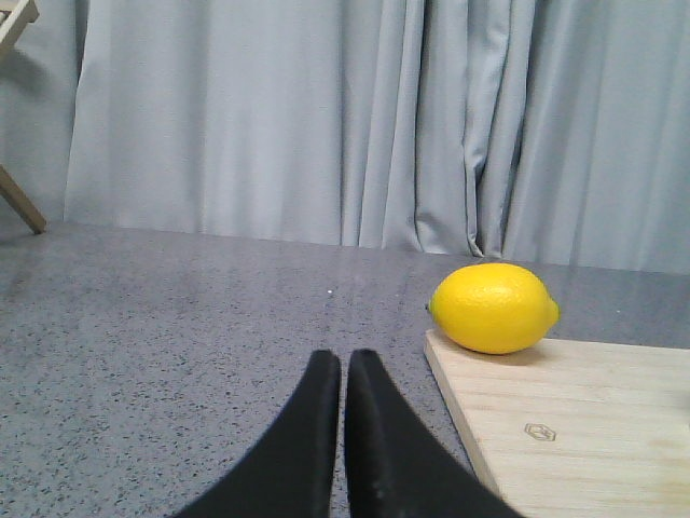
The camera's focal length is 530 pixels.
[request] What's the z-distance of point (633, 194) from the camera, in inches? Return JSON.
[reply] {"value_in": 30.5}
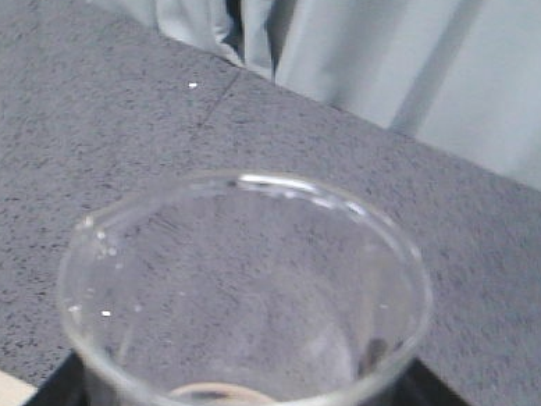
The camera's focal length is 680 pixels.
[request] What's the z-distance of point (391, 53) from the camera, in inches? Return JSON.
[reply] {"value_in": 21.4}
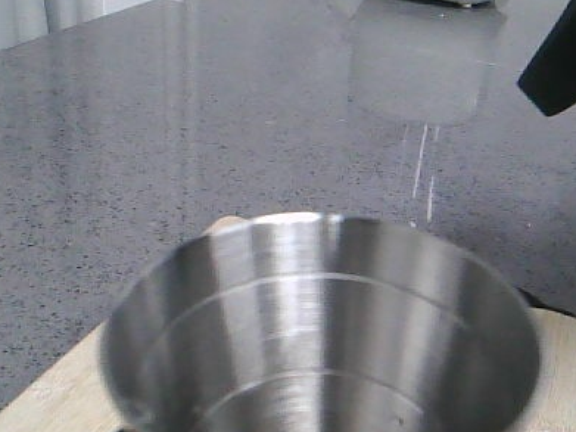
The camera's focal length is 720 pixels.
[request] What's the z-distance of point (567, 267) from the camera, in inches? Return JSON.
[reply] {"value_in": 16.7}
